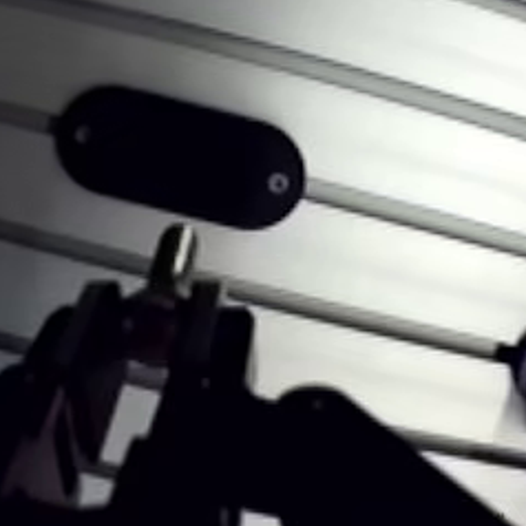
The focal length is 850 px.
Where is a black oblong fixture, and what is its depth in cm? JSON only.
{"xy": [164, 153], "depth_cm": 33.8}
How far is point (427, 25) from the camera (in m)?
0.347
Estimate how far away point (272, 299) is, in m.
0.372
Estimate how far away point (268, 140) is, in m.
0.343
